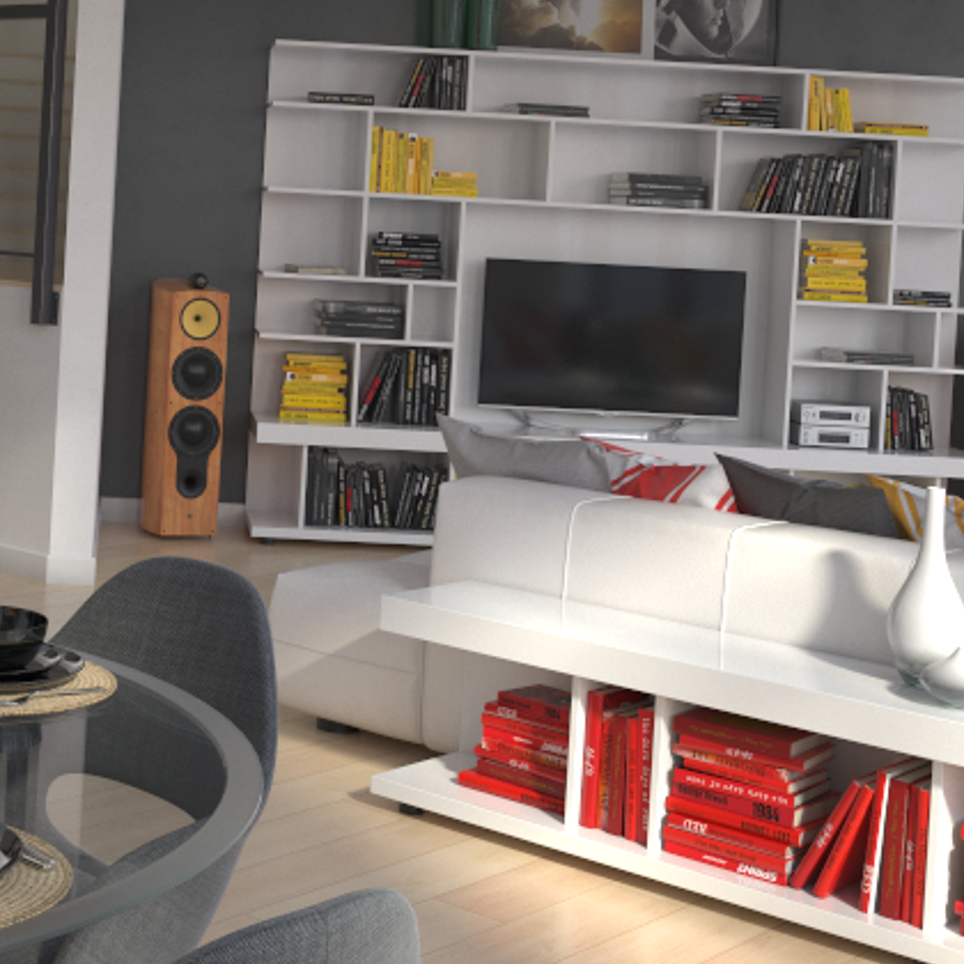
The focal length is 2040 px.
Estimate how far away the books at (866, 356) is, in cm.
855.5
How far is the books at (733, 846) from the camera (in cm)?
423.1
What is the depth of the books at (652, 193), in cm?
853.0
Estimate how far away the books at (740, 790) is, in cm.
425.1
